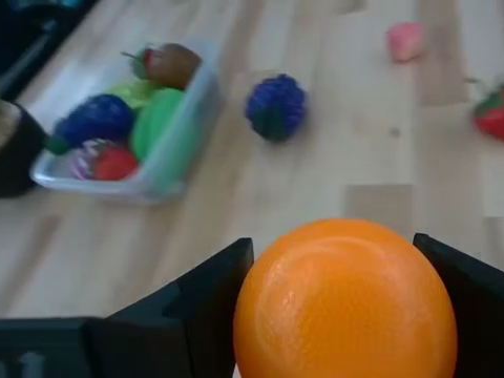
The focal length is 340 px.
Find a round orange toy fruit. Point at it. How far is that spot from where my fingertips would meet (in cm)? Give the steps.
Where the fingertips would meet: at (331, 252), depth ≈ 11.0 cm
Round orange toy fruit: at (345, 315), depth ≈ 6.8 cm
Ahead = object depth − fingertip depth = 6.8 − 11.0 = -4.2 cm
Right of the fingertips ≈ -0.1 cm
Down from the fingertips ≈ 0.5 cm
Total distance = √(ahead² + right² + down²) = √((-4.2)² + (-0.1)² + 0.5²) = 4.2 cm
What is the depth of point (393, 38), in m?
0.30
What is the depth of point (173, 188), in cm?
29.5
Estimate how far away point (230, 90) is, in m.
0.36
